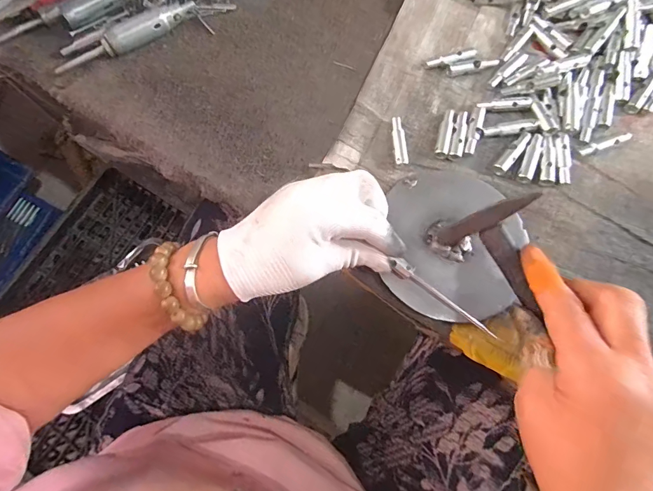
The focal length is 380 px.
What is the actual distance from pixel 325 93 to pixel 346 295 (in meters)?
0.614

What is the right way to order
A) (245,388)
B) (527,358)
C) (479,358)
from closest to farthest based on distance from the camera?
1. (527,358)
2. (479,358)
3. (245,388)

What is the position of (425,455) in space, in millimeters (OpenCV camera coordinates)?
(97, 208, 405)

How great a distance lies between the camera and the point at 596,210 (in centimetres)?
34.8

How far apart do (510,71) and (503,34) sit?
0.050m

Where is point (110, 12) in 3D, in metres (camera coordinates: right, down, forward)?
(-0.236, -0.253, 0.381)

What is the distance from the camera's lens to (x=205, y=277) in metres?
0.270

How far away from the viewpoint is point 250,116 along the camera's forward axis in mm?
358

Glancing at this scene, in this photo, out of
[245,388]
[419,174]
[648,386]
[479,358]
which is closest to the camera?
[648,386]

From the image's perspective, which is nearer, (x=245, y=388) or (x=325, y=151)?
(x=325, y=151)

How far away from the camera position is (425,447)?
406mm

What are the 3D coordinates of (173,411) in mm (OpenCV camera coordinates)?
(-172, 183, 430)

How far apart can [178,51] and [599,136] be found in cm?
42.3

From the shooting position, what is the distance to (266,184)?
337mm

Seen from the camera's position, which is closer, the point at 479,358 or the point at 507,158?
the point at 479,358

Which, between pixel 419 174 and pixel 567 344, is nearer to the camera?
pixel 567 344

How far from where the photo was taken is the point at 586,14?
1.237ft

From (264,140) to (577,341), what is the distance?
28.2 centimetres

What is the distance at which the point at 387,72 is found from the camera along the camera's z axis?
0.378m

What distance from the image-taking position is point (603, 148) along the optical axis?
0.357 meters

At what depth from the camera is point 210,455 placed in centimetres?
37.1

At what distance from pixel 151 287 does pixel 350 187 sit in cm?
15.9

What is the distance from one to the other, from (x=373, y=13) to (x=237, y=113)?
0.191 meters
